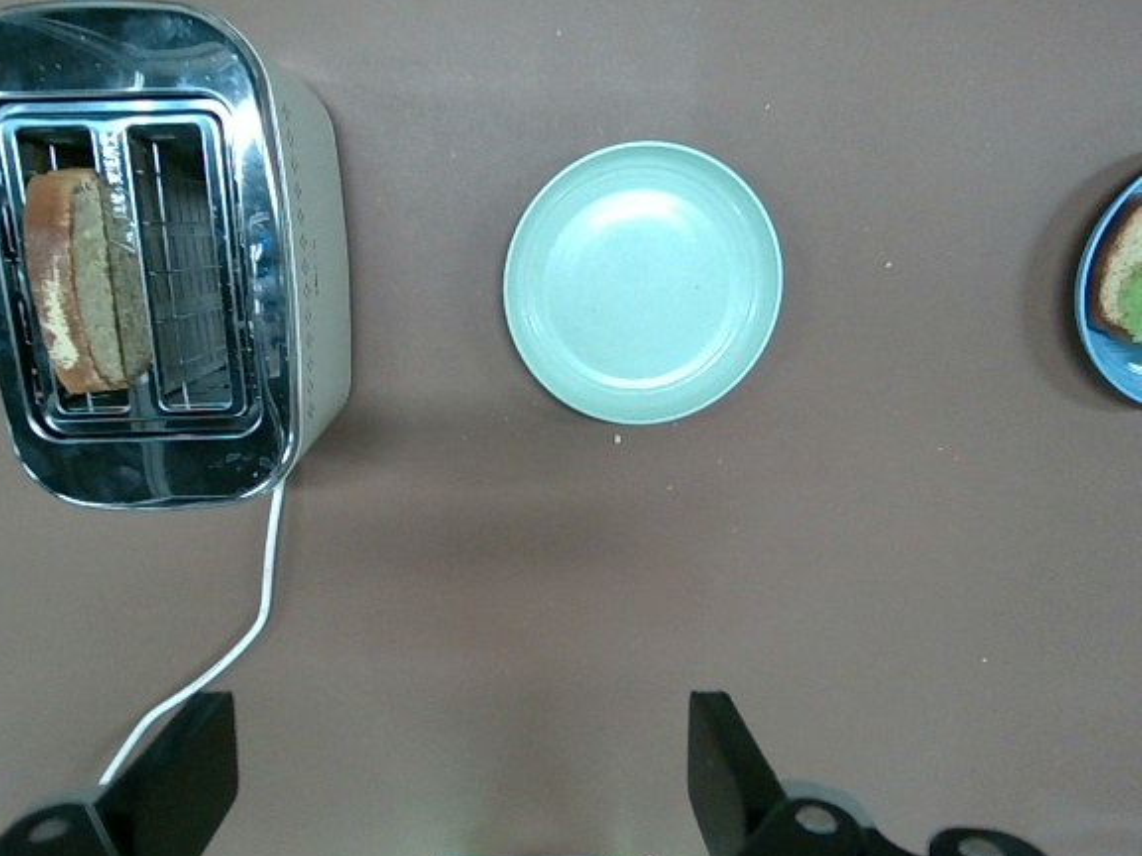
lens-to-blue plate @ <641, 278> distance:
0.56m
camera range to the toaster:
0.36m
the blue plate @ <641, 278> width (real):
0.20m
